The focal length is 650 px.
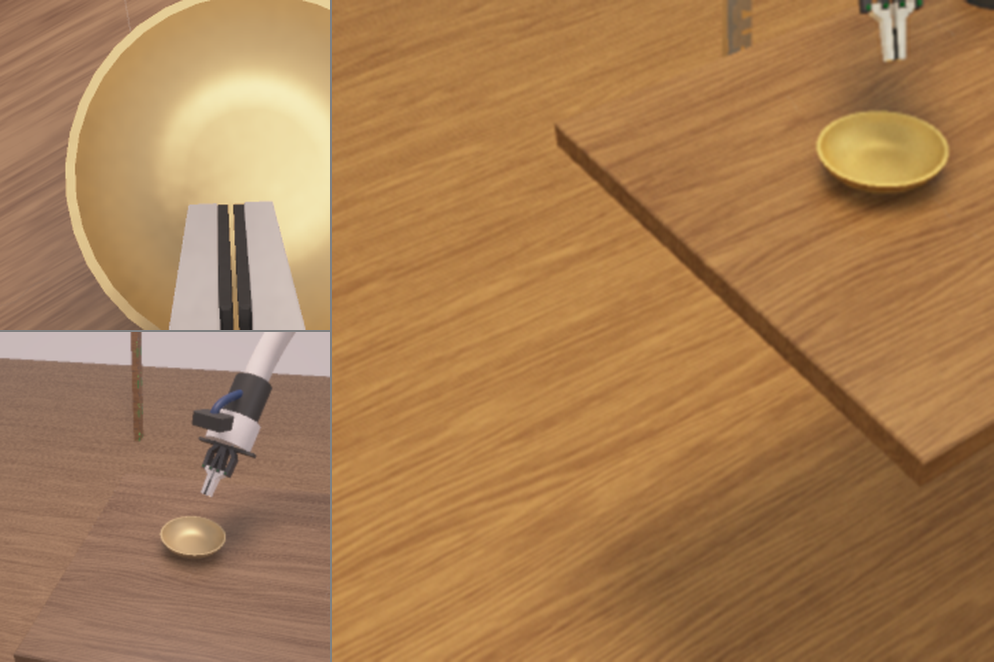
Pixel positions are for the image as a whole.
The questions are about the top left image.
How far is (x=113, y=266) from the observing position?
0.205m

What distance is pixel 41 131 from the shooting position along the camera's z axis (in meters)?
0.235

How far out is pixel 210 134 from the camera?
0.225 meters

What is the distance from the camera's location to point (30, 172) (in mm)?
234

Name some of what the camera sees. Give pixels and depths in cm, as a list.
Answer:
- bowl (261,134): 22.3 cm
